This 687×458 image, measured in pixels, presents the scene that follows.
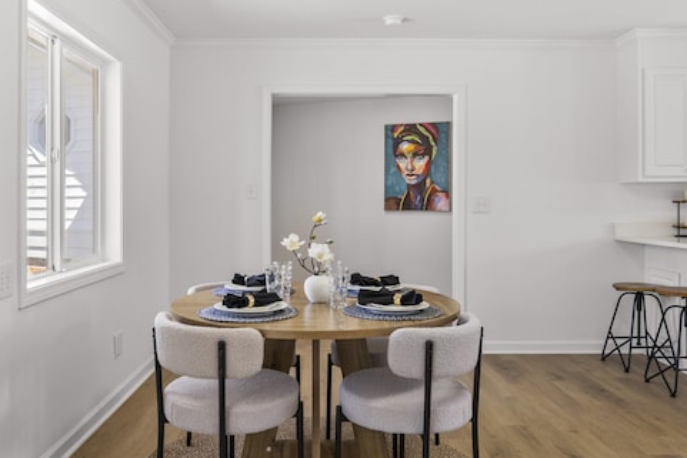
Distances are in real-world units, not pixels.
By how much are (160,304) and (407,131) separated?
114 inches

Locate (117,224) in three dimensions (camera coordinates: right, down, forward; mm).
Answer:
(-1330, -25, 3205)

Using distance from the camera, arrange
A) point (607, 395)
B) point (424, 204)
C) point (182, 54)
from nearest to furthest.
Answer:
point (607, 395) → point (182, 54) → point (424, 204)

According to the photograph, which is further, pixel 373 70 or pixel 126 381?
pixel 373 70

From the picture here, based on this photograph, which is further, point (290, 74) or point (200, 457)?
point (290, 74)

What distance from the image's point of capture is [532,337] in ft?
14.4

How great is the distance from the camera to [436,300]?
2.48m

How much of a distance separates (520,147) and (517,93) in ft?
1.38

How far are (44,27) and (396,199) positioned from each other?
370 cm

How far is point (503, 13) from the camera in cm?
366

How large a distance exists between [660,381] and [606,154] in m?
1.67

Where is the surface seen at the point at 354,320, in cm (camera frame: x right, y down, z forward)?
(4, 34, 206)

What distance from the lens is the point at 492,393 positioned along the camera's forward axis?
137 inches

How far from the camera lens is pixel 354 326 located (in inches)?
77.5

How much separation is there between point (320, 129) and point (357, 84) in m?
1.45

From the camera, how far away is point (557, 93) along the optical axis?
14.2ft

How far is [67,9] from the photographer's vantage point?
7.94 ft

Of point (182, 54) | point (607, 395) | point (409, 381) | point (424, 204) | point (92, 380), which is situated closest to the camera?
point (409, 381)

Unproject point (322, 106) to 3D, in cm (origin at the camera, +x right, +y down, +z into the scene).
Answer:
(-22, -126, 563)

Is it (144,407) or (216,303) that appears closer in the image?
(216,303)

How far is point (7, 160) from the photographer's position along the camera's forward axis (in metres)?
1.98

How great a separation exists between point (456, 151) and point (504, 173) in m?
0.41

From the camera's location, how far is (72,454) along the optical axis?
2515 mm
